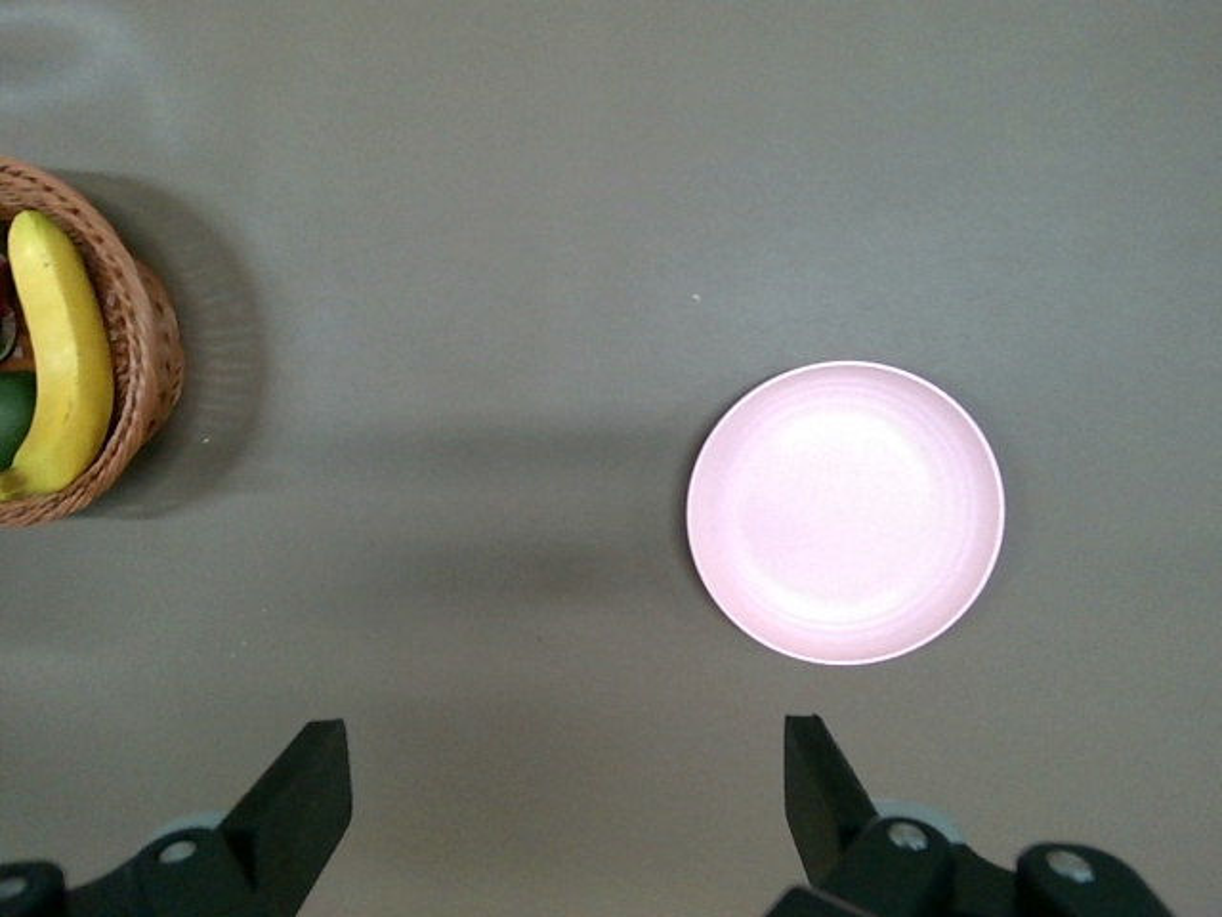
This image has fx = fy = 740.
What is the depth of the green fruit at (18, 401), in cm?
52.6
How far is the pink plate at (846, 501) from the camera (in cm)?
46.3
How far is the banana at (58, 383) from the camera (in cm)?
49.7
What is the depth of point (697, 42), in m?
0.472
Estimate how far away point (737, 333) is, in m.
0.488
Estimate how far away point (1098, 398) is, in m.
0.463
